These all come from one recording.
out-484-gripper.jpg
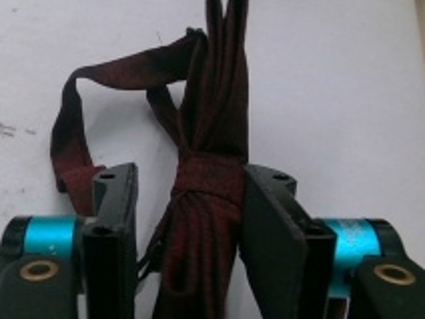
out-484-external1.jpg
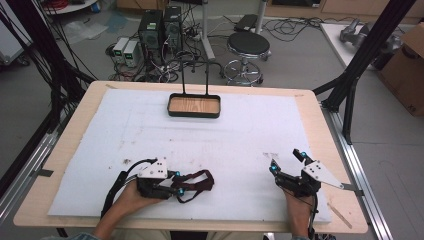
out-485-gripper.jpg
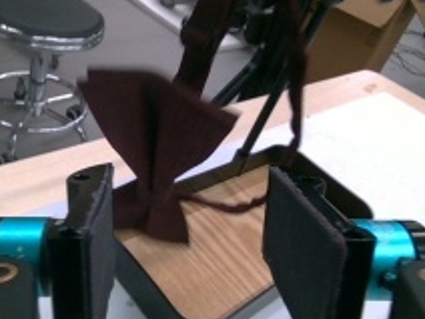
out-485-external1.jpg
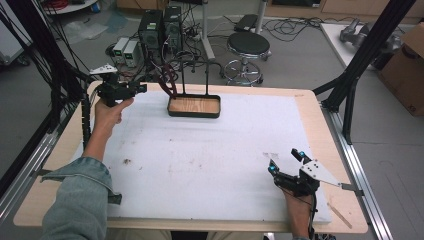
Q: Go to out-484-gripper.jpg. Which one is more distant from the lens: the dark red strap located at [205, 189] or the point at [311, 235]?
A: the dark red strap located at [205, 189]
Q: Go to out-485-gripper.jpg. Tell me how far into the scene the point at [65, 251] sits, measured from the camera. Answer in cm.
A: roughly 7.2 cm
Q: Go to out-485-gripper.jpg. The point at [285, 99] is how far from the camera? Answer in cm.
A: roughly 57.3 cm
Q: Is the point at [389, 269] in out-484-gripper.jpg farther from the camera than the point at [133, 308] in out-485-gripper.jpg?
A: nope
